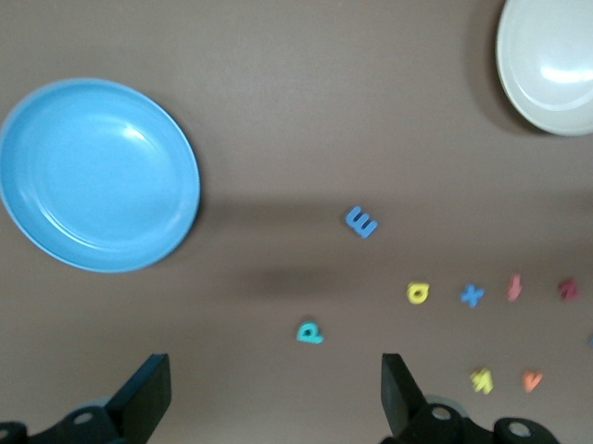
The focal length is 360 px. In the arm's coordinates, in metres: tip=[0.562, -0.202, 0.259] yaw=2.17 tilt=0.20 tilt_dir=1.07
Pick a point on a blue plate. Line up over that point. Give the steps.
Blue plate: at (99, 178)
Going straight down, the gripper lands at: (269, 220)
Offset right in the image ≈ -0.180 m
Offset up in the image ≈ 0.057 m
Image right, in the arm's axes = (cos(yaw), sin(yaw)) = (cos(2.17), sin(2.17)) = (-0.564, 0.826)
Image up, in the arm's axes = (-sin(yaw), cos(yaw)) = (-0.826, -0.564)
Move = offset right × image right + offset up × image up = -0.180 × (-0.564, 0.826) + 0.057 × (-0.826, -0.564) = (0.054, -0.181) m
Target = tip + move = (0.562, -0.202) + (0.054, -0.181) = (0.616, -0.383) m
Distance to move = √(0.054² + (-0.181)²) = 0.189 m
Lined up to begin with (within 0.02 m)? 0.189 ≥ 0.02, so no
